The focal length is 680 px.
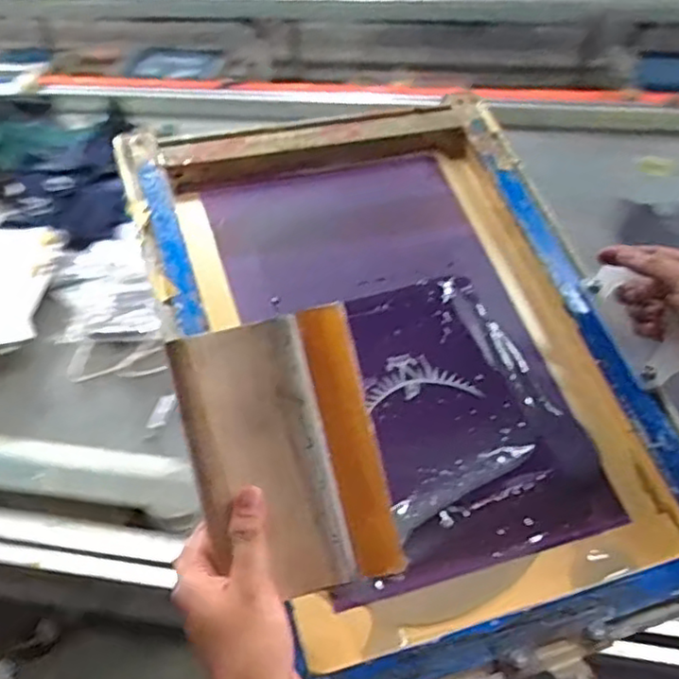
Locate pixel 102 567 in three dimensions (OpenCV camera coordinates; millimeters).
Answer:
(-290, 280, 798)

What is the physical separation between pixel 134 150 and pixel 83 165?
850 mm

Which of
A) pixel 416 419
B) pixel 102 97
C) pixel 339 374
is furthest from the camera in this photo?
pixel 102 97

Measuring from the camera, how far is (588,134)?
1627 mm

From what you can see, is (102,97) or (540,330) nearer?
(540,330)

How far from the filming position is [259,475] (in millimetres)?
431

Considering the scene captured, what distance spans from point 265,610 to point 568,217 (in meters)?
1.172

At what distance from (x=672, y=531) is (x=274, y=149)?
19.13 inches

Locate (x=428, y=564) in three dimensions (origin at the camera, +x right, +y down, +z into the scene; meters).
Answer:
(0.066, 0.168, 0.503)

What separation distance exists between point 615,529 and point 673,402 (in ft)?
0.396

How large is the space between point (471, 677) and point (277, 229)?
0.413 meters

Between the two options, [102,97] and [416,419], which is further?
[102,97]

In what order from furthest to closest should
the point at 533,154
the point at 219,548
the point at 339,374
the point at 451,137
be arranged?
the point at 533,154
the point at 451,137
the point at 339,374
the point at 219,548

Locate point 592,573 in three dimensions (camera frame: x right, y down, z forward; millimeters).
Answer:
(198, 184, 536)

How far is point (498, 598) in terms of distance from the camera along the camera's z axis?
499 millimetres

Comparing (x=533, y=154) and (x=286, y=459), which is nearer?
(x=286, y=459)

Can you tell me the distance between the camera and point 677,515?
544 mm

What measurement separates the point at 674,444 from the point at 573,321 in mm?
133

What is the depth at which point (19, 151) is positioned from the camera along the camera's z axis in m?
1.508

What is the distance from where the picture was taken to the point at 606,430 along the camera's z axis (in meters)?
0.575

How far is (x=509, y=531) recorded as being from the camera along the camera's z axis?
52.6cm

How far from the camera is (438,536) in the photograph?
0.516 metres

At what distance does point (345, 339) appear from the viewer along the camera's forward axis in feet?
1.523
